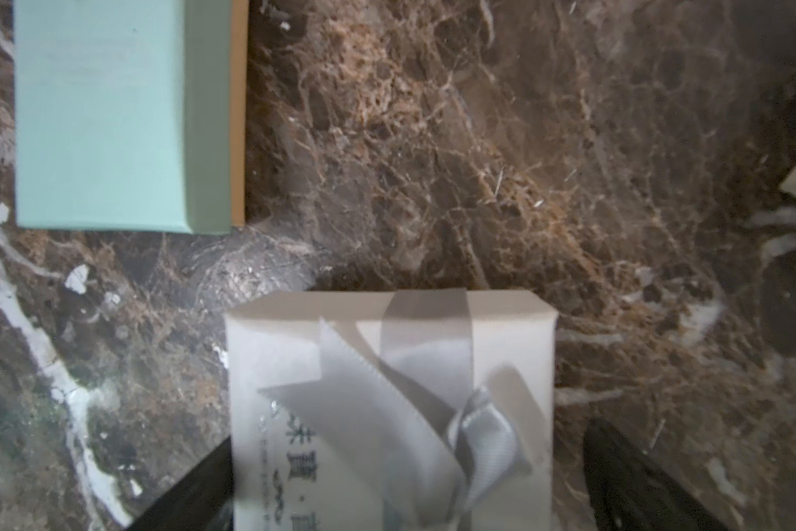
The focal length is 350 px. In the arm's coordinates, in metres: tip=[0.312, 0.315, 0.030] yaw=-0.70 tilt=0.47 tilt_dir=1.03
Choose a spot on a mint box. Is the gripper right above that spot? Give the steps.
Mint box: pixel (101, 83)
Going straight down, the gripper lands at: (422, 442)
Offset right in the picture ≈ -0.080 m
Offset up in the picture ≈ 0.087 m
Picture right, in the arm's axes = (cos(yaw), sin(yaw)) = (cos(-0.70), sin(-0.70)) = (0.765, -0.644)
Picture up, in the arm's axes = (-sin(yaw), cos(yaw)) = (0.644, 0.765)
Move = offset right × picture right + offset up × picture up = -0.080 × (0.765, -0.644) + 0.087 × (0.644, 0.765) = (-0.005, 0.118) m
Target = tip + move = (0.312, 0.315) + (-0.005, 0.118) = (0.307, 0.433) m
Distance to move = √((-0.005)² + 0.118²) = 0.118 m
Lined up (within 0.02 m)? 0.118 ≥ 0.02, so no
